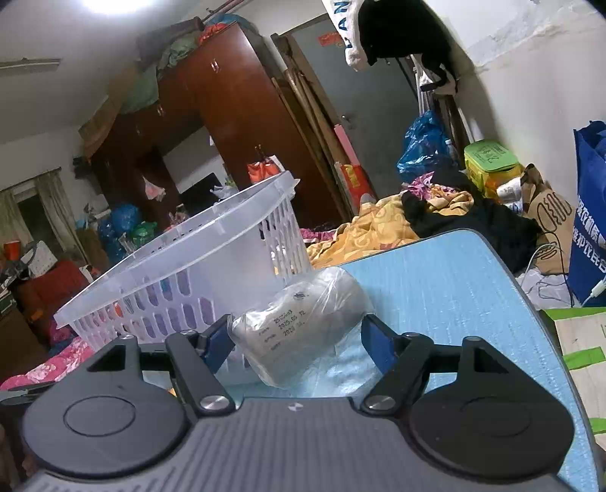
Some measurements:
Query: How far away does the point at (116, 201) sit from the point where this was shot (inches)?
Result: roughly 120 in
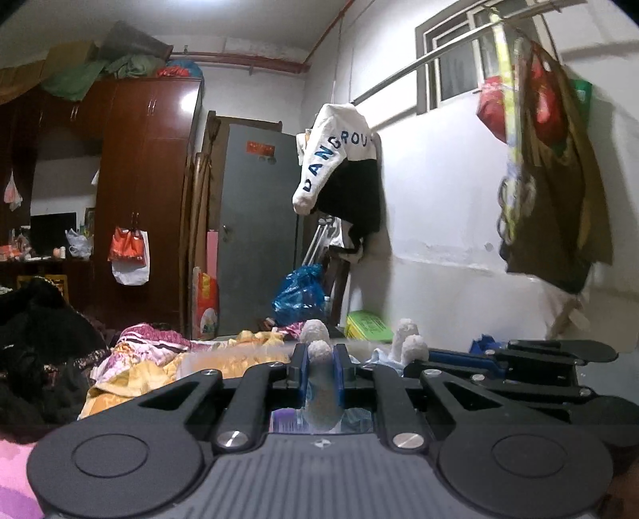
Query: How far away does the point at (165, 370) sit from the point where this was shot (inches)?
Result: roughly 39 in
